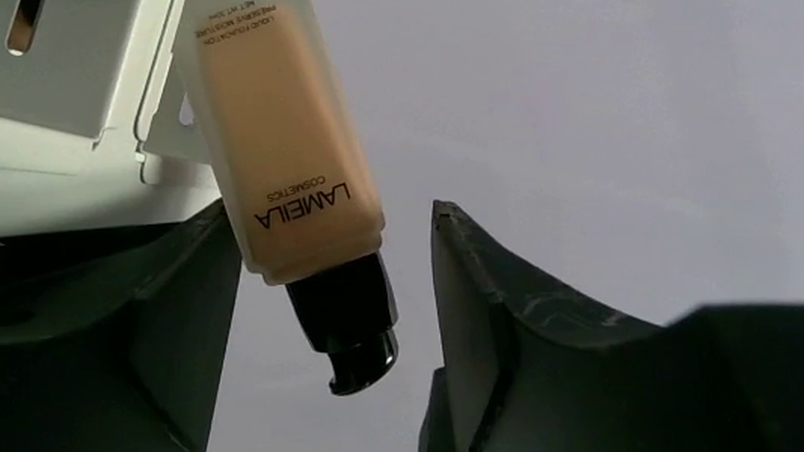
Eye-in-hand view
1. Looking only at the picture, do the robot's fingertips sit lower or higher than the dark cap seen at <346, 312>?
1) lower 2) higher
2
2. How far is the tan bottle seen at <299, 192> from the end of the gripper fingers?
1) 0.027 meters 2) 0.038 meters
1
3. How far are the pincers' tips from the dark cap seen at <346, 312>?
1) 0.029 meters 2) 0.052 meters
1
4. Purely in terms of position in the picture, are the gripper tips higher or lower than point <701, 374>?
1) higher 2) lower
1
